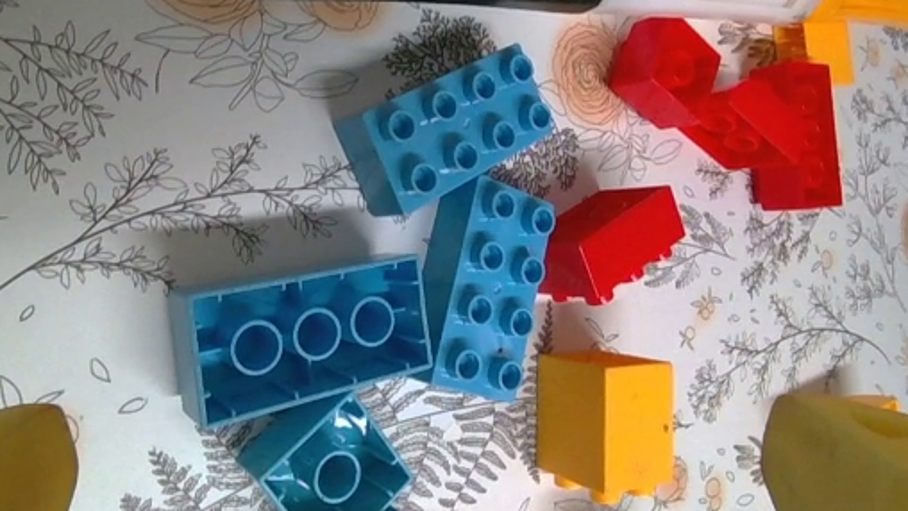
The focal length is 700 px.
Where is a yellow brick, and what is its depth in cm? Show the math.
Position in the image: (606, 422)
Opposite edges: (537, 427), (674, 427)
Size in pixels = 674 - 537 = 137 px
True size ~ 4.4 cm
Distance from the camera = focal length * true size / size in pixels = 700 * 4.4 / 137 = 22.5 cm
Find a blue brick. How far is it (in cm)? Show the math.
Position in the image: (299, 336)
Opposite edges: (175, 364), (424, 322)
Size in pixels = sqrt((424 - 175)**2 + (364 - 322)**2) = 253 px
True size ~ 6.5 cm
Distance from the camera = focal length * true size / size in pixels = 700 * 6.5 / 253 = 18.0 cm
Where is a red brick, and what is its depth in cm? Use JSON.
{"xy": [613, 247], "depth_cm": 22.1}
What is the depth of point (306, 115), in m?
0.20
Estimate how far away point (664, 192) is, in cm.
23.5
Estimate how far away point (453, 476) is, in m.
0.22
